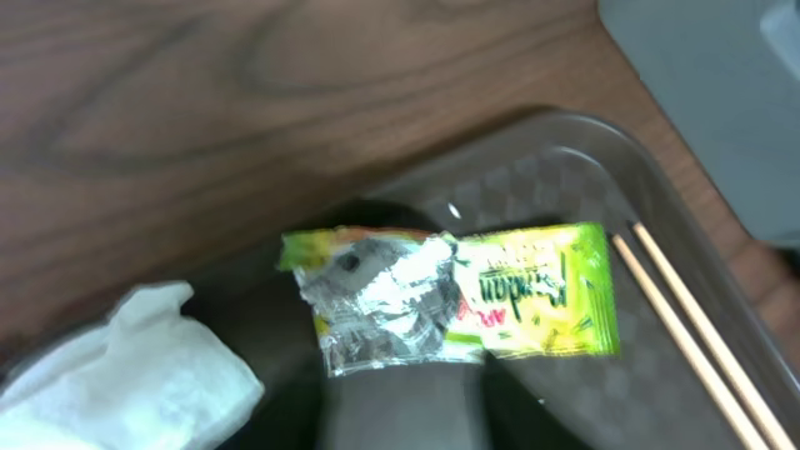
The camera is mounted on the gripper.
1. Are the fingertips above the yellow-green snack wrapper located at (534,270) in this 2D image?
No.
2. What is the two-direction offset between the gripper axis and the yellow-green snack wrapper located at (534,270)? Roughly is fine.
6 centimeters right and 2 centimeters down.
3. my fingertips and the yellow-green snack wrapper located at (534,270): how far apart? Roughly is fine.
Roughly 10 centimeters.
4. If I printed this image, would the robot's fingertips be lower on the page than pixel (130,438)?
No.
